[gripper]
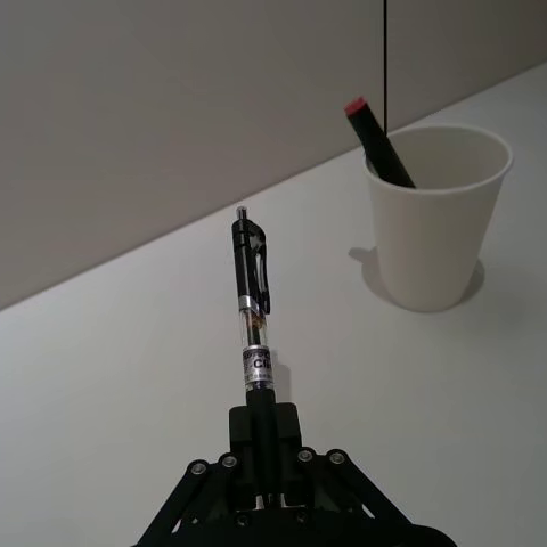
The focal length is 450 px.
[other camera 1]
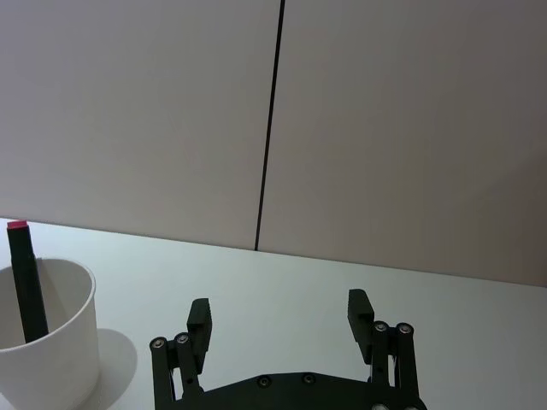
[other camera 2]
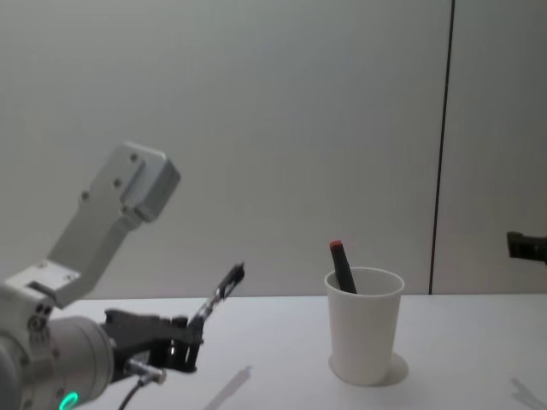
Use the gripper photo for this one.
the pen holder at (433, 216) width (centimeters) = 7.6
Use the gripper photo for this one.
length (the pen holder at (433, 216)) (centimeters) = 12.1
